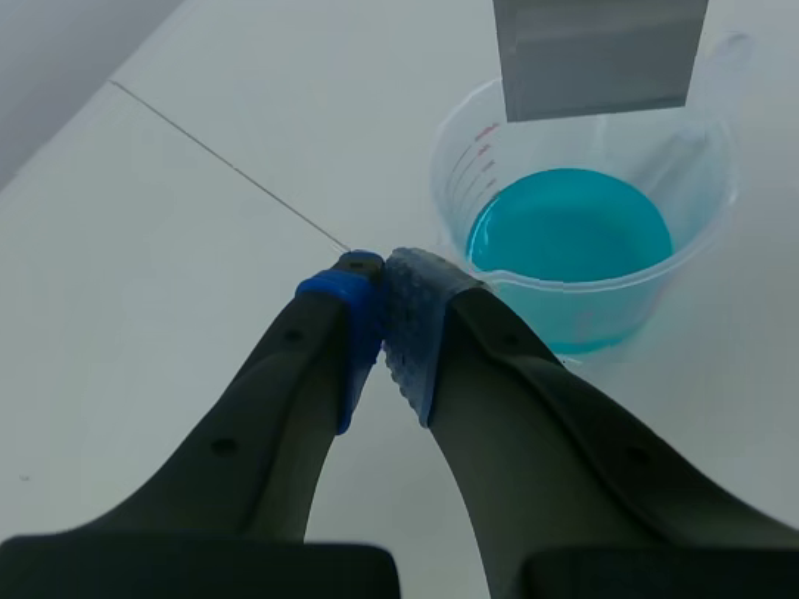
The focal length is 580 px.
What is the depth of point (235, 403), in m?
0.08
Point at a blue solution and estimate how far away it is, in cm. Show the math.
Location: (565, 223)
Edge pixels: (475, 225), (665, 225)
Span in the image = 665 − 475 = 190 px
Physical span ≈ 7.6 cm
Distance from the camera = focal length × physical span ÷ span in the image = 580 × 7.6 ÷ 190 = 23.2 cm
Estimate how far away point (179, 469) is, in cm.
6.6
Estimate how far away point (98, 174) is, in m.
0.41
